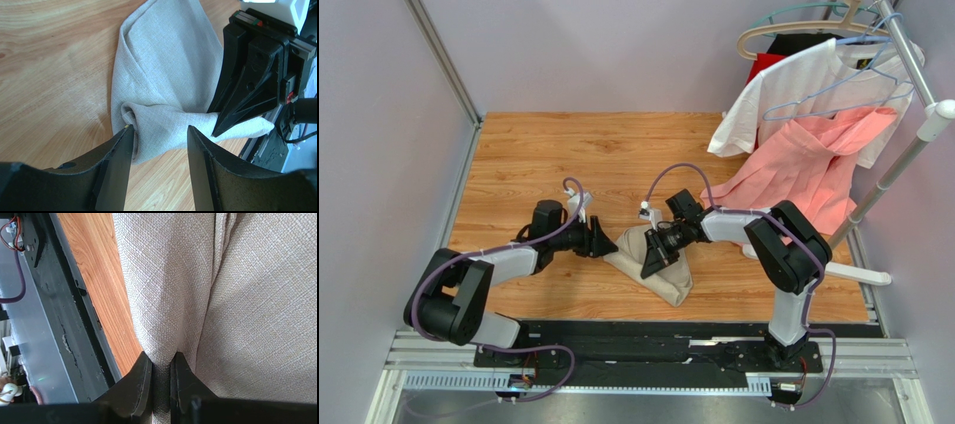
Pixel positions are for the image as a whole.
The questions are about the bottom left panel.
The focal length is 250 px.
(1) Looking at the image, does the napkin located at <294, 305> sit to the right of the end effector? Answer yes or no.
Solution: Yes
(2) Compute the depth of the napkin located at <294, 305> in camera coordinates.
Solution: Approx. 10 cm
